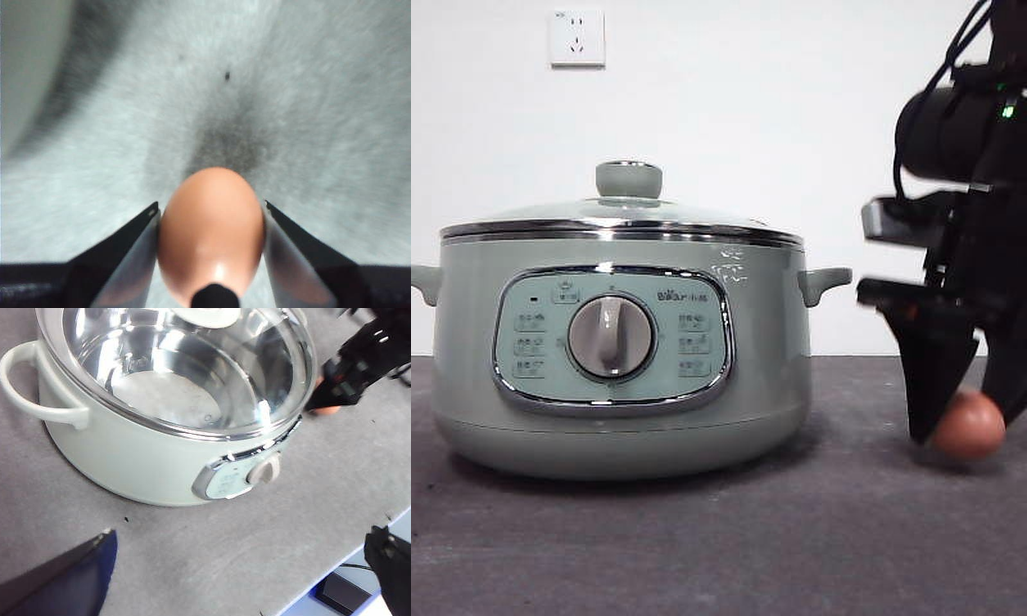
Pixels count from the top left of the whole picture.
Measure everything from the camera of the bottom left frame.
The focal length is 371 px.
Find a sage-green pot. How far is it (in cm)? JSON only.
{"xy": [123, 456], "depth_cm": 28.8}
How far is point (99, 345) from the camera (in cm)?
35.9
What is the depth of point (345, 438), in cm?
52.6
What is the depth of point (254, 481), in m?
0.338
